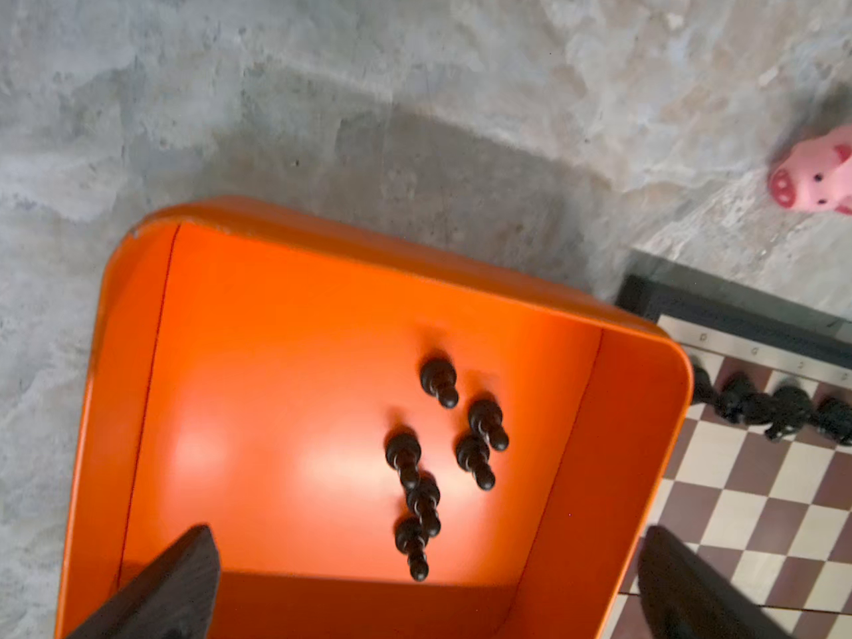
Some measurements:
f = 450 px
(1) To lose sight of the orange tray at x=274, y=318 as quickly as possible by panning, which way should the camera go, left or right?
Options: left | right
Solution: right
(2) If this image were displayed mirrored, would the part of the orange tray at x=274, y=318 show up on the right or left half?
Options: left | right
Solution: right
